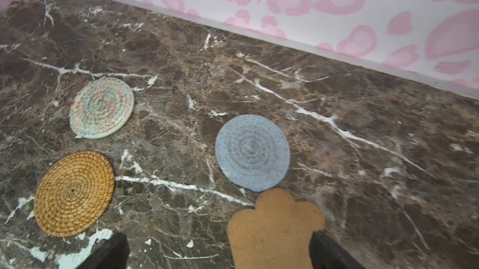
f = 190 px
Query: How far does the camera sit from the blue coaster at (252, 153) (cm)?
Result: Maybe 27.1 cm.
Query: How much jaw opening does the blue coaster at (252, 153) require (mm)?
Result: Something like 104 mm.
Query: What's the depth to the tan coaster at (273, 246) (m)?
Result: Depth: 0.224 m.
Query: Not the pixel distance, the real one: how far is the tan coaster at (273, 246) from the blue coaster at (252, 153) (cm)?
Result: Best guess: 11.0 cm.
